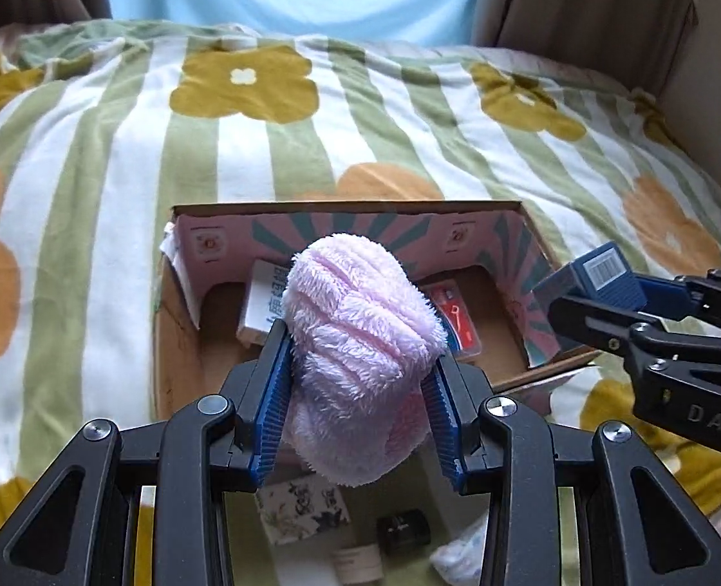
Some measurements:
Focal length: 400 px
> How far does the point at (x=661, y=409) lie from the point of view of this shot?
9.0 centimeters
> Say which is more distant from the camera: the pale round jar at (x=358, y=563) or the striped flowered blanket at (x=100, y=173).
The striped flowered blanket
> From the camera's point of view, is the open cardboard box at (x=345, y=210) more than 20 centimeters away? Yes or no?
Yes
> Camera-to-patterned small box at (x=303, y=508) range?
26.0 centimeters
